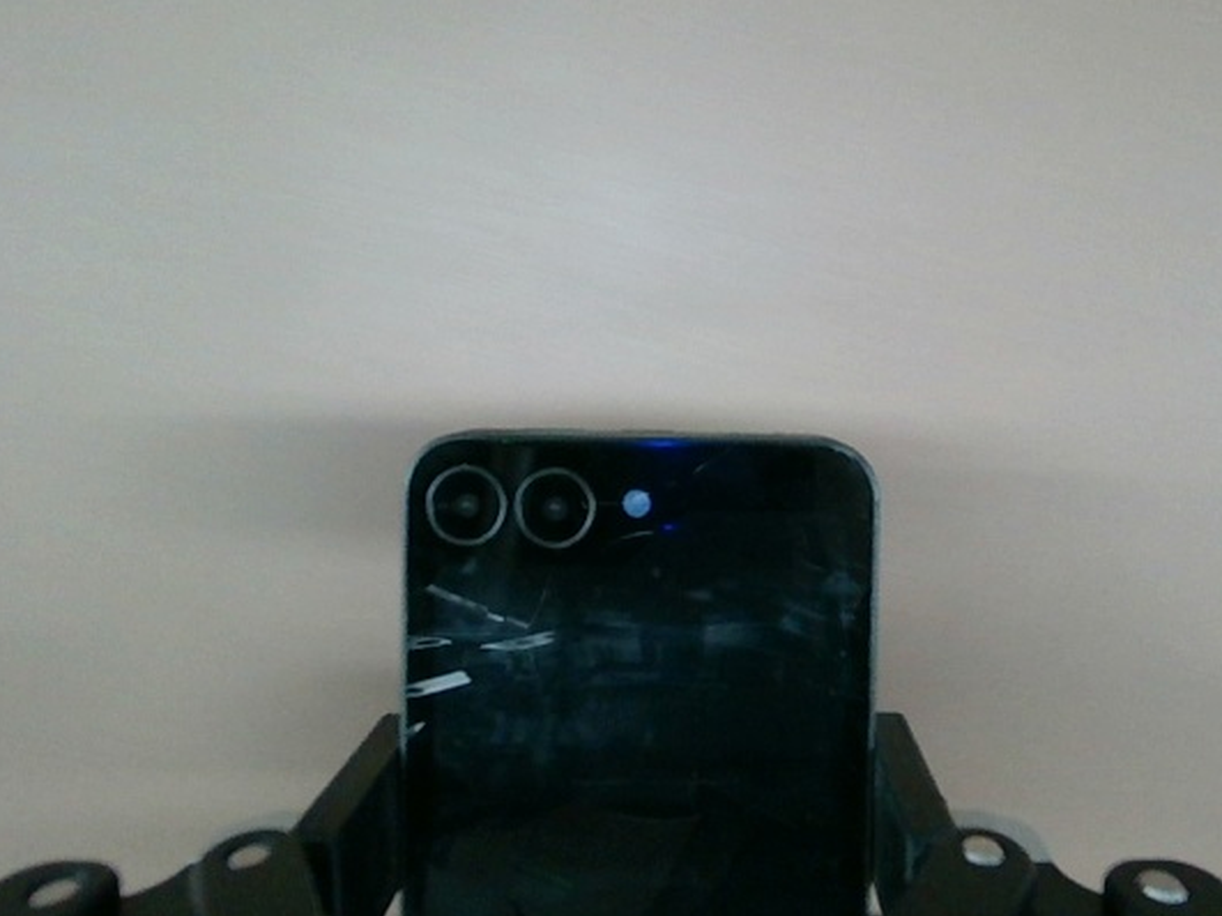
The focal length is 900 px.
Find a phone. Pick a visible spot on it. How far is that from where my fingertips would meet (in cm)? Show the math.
Where the fingertips would meet: at (641, 747), depth ≈ 16.4 cm
Phone: at (636, 723), depth ≈ 12.6 cm
Ahead = object depth − fingertip depth = 12.6 − 16.4 = -3.8 cm
Right of the fingertips ≈ 0.2 cm
Down from the fingertips ≈ -1.8 cm
Total distance = √(ahead² + right² + down²) = √((-3.8)² + 0.2² + (-1.8)²) = 4.2 cm
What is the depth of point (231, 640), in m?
0.22
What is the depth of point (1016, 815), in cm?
23.6
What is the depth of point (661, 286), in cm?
21.7
